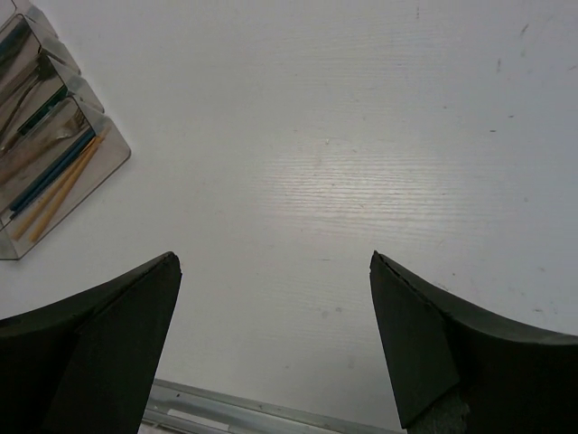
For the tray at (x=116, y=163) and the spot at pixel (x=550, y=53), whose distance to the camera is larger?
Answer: tray at (x=116, y=163)
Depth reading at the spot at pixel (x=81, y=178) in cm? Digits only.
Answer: 47.1
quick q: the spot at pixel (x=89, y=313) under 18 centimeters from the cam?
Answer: yes
